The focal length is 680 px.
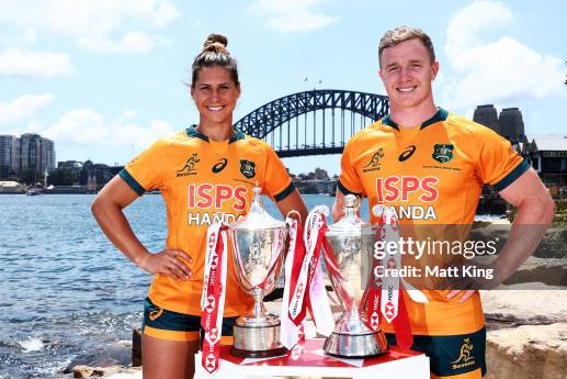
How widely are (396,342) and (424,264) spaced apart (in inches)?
12.5

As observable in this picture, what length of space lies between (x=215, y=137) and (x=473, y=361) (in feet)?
4.36

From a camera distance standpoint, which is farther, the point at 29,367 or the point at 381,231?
the point at 29,367

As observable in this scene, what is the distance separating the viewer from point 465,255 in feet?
7.79

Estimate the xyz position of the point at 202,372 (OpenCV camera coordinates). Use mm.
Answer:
(-254, 575, 2138)

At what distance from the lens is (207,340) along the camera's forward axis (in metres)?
2.11

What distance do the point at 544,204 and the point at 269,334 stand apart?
1.06 m

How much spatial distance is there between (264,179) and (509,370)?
5.81 ft

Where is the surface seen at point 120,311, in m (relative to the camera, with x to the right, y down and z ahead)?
(-3.84, 2.86, 16.05)

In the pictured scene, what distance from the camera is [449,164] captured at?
2374 millimetres

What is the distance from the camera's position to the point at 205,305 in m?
2.16

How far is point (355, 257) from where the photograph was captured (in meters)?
2.04

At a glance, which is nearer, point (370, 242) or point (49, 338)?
point (370, 242)

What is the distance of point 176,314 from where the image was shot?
2.64 metres

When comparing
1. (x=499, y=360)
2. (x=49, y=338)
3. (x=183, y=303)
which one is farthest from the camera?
(x=49, y=338)

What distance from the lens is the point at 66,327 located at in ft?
47.0

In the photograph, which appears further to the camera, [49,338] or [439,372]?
[49,338]

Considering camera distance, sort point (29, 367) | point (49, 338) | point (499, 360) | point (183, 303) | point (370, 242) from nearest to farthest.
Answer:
point (370, 242)
point (183, 303)
point (499, 360)
point (29, 367)
point (49, 338)

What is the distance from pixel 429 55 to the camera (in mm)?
2443

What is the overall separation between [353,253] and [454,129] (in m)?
0.69

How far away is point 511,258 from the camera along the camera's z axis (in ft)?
7.67

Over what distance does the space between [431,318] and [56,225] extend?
5880 cm

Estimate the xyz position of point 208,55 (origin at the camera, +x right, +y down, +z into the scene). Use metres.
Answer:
(-0.30, -0.54, 2.76)
